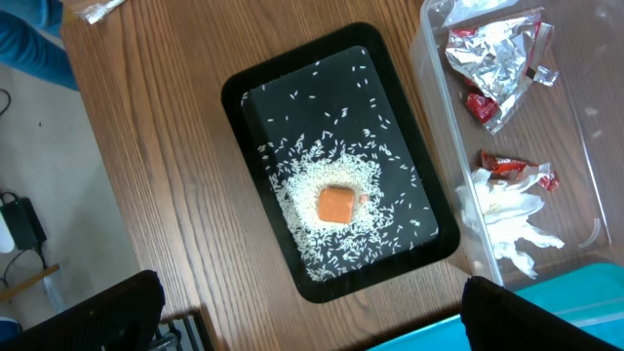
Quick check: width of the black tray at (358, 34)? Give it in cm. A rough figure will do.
I'd put it at 20cm.
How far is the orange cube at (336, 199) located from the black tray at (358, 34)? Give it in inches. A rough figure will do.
It's about 8in.
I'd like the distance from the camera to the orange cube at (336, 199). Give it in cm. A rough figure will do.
The orange cube at (336, 199) sits about 36cm away.
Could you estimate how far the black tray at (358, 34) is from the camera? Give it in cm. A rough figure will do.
Depth: 37cm.
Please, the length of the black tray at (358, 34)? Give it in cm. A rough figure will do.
I'd guess 29cm.
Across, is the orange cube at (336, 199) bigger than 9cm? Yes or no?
no
